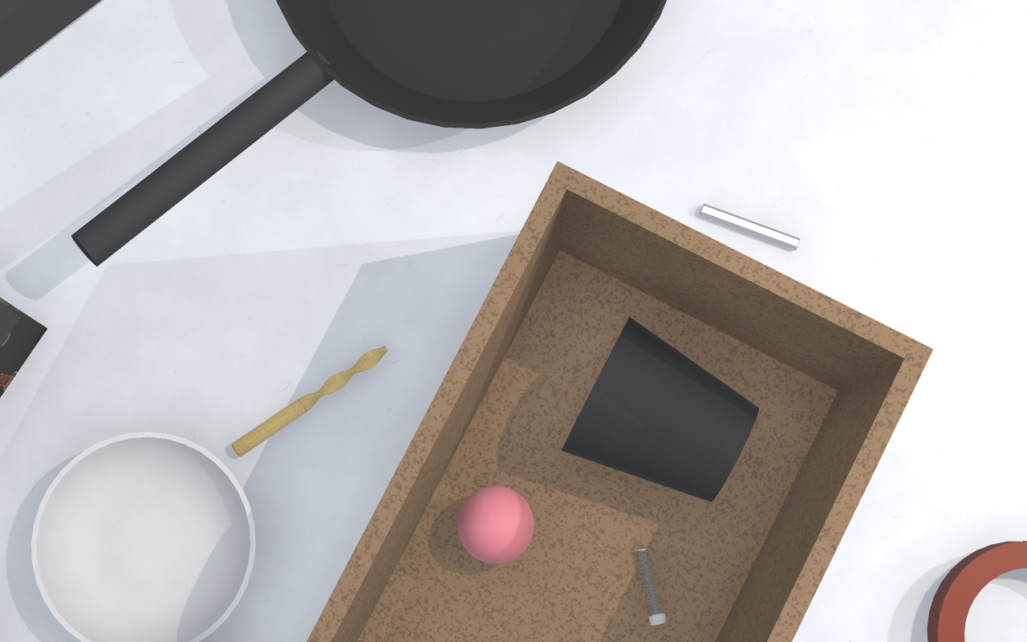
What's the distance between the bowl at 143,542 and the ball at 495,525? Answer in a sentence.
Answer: In the real scene, the bowl at 143,542 and the ball at 495,525 are separated by 20.6 cm, point to point.
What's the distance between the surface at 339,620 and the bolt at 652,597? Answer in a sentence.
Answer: In the real scene, the surface at 339,620 and the bolt at 652,597 are separated by 22.5 cm, point to point.
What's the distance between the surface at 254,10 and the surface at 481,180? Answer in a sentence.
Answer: In the real scene, the surface at 254,10 and the surface at 481,180 are separated by 17.1 cm, point to point.
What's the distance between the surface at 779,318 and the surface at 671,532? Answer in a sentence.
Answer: In the real scene, the surface at 779,318 and the surface at 671,532 are separated by 16.3 cm, point to point.
